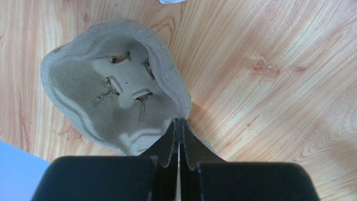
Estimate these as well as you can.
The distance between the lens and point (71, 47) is 11.7cm.
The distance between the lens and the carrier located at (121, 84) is 17.1cm.
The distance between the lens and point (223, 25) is 15.4cm.
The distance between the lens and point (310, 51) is 15.3cm.
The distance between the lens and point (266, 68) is 16.7cm.
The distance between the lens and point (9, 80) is 22.6cm.
